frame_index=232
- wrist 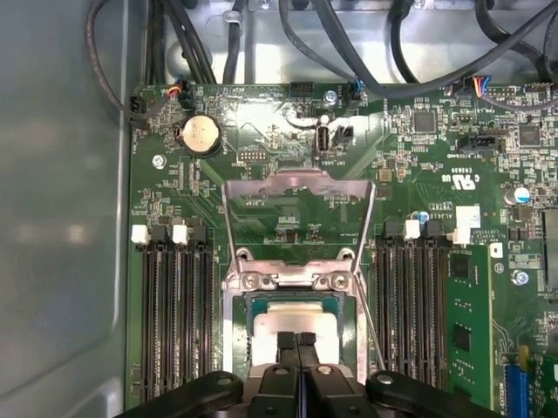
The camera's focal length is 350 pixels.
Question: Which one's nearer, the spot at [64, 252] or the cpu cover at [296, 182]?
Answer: The spot at [64, 252] is nearer.

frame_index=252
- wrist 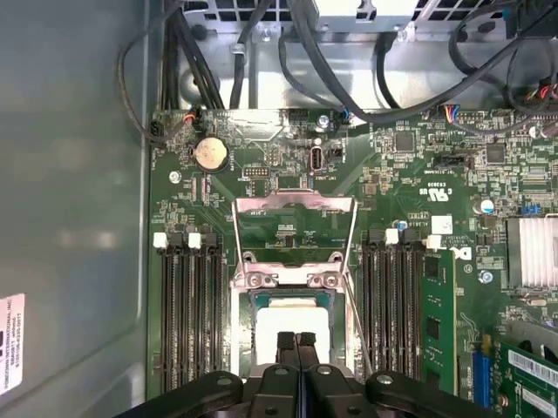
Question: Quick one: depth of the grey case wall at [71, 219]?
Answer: Depth: 14 cm.

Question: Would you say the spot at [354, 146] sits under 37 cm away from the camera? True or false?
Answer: True.

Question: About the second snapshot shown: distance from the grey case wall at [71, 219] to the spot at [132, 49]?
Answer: Around 11 cm, point to point.

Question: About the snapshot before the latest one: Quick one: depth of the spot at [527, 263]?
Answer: The spot at [527, 263] sits about 18 cm away.

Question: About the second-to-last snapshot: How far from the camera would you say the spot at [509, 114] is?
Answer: Estimated at 19 cm.

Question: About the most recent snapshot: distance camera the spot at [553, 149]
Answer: It's 22 cm away.

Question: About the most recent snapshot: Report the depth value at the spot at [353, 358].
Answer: 21 cm, roughly.

